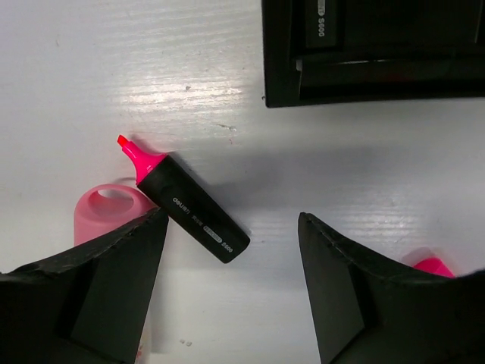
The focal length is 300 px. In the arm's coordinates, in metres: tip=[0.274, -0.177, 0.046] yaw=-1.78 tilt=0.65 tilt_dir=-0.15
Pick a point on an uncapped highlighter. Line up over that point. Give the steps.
Uncapped highlighter: pixel (193, 212)
Where the gripper would land: (235, 197)
Offset right in the picture ≈ -0.023 m
Offset up in the picture ≈ -0.006 m
Picture right, in the arm's axes = (cos(yaw), sin(yaw)) = (cos(-1.78), sin(-1.78)) = (-0.208, -0.978)
Picture up, in the arm's axes = (-sin(yaw), cos(yaw)) = (0.978, -0.208)
Move = offset right × picture right + offset up × picture up = -0.023 × (-0.208, -0.978) + (-0.006) × (0.978, -0.208) = (-0.001, 0.024) m
New position = tip + move = (0.274, -0.177) + (-0.001, 0.024) = (0.273, -0.153) m
Length of the move = √((-0.001)² + 0.024²) = 0.024 m
Lined up already (within 0.02 m)? 0.024 ≥ 0.02, so no
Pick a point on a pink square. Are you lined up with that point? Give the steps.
Pink square: pixel (433, 265)
Where the gripper would land: (235, 197)
Offset right in the picture ≈ 0.122 m
Offset up in the picture ≈ -0.039 m
Picture right, in the arm's axes = (cos(yaw), sin(yaw)) = (cos(-1.78), sin(-1.78)) = (-0.208, -0.978)
Picture up, in the arm's axes = (-sin(yaw), cos(yaw)) = (0.978, -0.208)
Move = offset right × picture right + offset up × picture up = 0.122 × (-0.208, -0.978) + (-0.039) × (0.978, -0.208) = (-0.064, -0.111) m
New position = tip + move = (0.274, -0.177) + (-0.064, -0.111) = (0.210, -0.288) m
Length of the move = √((-0.064)² + (-0.111)²) = 0.128 m
Lined up (within 0.02 m)? 0.128 ≥ 0.02, so no
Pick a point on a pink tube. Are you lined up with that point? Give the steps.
Pink tube: pixel (106, 216)
Where the gripper would land: (235, 197)
Offset right in the picture ≈ -0.066 m
Offset up in the picture ≈ -0.003 m
Picture right, in the arm's axes = (cos(yaw), sin(yaw)) = (cos(-1.78), sin(-1.78)) = (-0.208, -0.978)
Picture up, in the arm's axes = (-sin(yaw), cos(yaw)) = (0.978, -0.208)
Move = offset right × picture right + offset up × picture up = -0.066 × (-0.208, -0.978) + (-0.003) × (0.978, -0.208) = (0.011, 0.065) m
New position = tip + move = (0.274, -0.177) + (0.011, 0.065) = (0.285, -0.112) m
Length of the move = √(0.011² + 0.065²) = 0.066 m
Lined up (within 0.02 m)? 0.066 ≥ 0.02, so no
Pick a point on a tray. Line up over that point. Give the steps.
Tray: pixel (280, 76)
Where the gripper would land: (235, 197)
Offset right in the picture ≈ 0.022 m
Offset up in the picture ≈ 0.065 m
Picture right, in the arm's axes = (cos(yaw), sin(yaw)) = (cos(-1.78), sin(-1.78)) = (-0.208, -0.978)
Picture up, in the arm's axes = (-sin(yaw), cos(yaw)) = (0.978, -0.208)
Move = offset right × picture right + offset up × picture up = 0.022 × (-0.208, -0.978) + 0.065 × (0.978, -0.208) = (0.059, -0.035) m
New position = tip + move = (0.274, -0.177) + (0.059, -0.035) = (0.333, -0.212) m
Length of the move = √(0.059² + (-0.035)²) = 0.069 m
Lined up already (within 0.02 m)? 0.069 ≥ 0.02, so no
